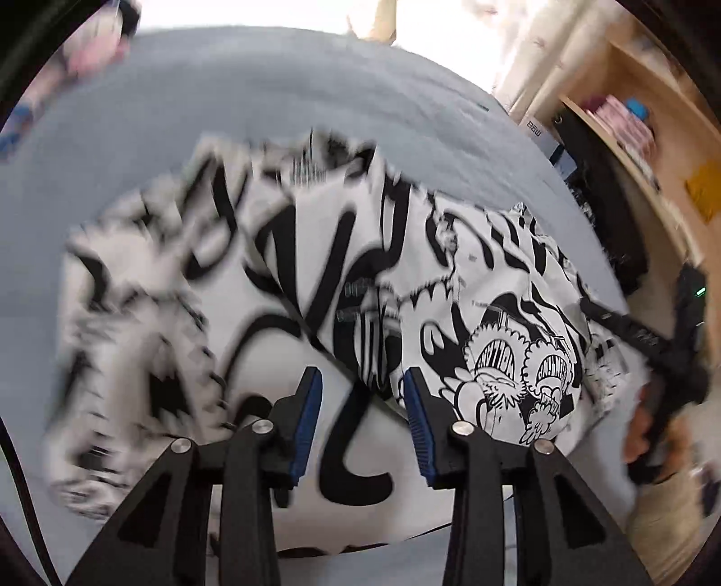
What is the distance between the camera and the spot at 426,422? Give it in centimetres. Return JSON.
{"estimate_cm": 8.4}

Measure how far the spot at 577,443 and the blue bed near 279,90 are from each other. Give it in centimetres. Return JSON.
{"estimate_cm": 51.7}

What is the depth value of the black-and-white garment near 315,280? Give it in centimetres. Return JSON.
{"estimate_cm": 14.8}

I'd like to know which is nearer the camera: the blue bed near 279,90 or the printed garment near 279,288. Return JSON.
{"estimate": "printed garment"}

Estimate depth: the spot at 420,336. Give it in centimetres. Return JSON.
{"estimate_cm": 15.4}

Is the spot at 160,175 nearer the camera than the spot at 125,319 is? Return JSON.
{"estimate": false}

